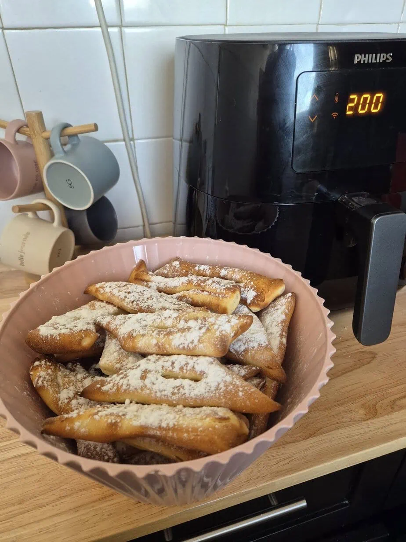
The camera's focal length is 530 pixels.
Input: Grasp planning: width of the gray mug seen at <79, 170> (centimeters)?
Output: Around 8.4 cm, I'd say.
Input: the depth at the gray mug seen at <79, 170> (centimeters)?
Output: The depth is 57.2 cm.
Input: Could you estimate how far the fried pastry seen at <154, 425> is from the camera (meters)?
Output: It's about 0.369 m away.
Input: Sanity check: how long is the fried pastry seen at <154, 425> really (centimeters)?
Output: I'd put the fried pastry seen at <154, 425> at 14.4 cm.
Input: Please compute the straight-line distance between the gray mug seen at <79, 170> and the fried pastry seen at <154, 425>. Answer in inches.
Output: I get 12.3 in.
